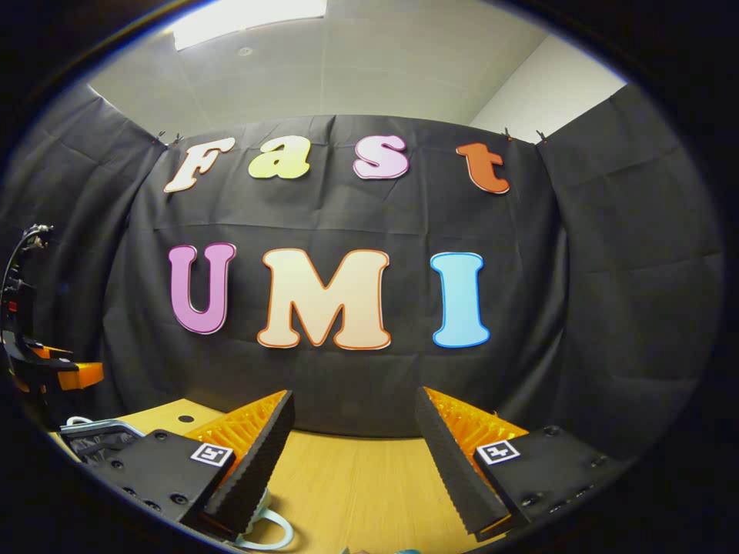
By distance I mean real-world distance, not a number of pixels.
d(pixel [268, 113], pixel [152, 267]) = 243 cm
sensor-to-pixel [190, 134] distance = 200 cm
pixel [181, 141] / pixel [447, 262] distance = 147 cm
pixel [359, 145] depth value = 85 cm
